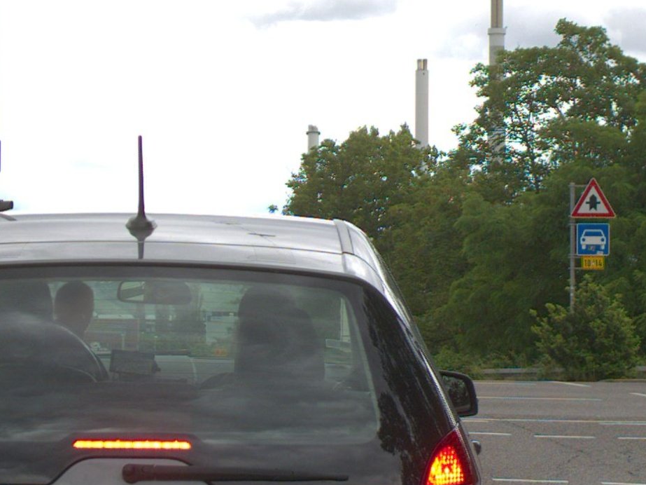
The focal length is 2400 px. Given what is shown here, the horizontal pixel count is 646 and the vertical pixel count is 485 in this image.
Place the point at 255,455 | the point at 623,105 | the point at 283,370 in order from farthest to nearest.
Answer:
the point at 623,105 > the point at 255,455 > the point at 283,370

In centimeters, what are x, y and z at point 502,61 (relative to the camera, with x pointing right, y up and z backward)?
(571, 572, -7665)

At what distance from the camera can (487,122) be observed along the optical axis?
75.9m

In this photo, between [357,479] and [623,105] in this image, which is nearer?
[357,479]

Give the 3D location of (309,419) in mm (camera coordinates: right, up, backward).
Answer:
(-32, -404, -5516)

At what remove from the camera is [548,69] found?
75.5 meters

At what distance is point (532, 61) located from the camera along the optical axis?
7710 cm

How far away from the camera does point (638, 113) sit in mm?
72455

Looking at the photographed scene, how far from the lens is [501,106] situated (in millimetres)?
74324

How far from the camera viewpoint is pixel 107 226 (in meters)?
6.20

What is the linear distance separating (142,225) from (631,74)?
69.0m

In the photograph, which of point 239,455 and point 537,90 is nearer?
point 239,455

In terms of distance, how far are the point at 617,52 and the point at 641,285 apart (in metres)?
20.4

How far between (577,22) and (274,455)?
71.2 meters

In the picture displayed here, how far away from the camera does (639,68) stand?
2938 inches

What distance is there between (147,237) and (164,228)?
0.05 metres

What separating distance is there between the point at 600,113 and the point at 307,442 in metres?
67.8

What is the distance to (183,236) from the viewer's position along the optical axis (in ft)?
18.2

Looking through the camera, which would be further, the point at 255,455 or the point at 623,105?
the point at 623,105

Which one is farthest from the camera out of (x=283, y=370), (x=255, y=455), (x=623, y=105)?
(x=623, y=105)

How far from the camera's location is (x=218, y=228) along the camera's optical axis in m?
5.58

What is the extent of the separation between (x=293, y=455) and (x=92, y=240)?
2.72 ft

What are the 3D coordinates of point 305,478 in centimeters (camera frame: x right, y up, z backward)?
(-4, -51, -523)
